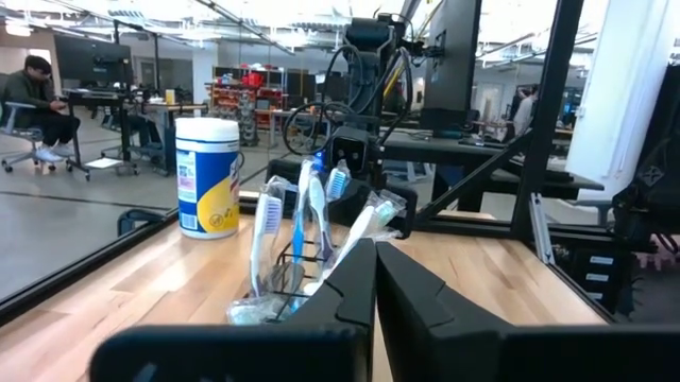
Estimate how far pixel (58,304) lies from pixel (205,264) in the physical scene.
About 7.5 inches.
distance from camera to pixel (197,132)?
About 24.0 inches.
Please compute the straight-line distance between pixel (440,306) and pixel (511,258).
About 27.1 inches.
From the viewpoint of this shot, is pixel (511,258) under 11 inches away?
No.
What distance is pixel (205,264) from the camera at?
About 22.2 inches.
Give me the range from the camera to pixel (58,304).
About 17.3 inches.
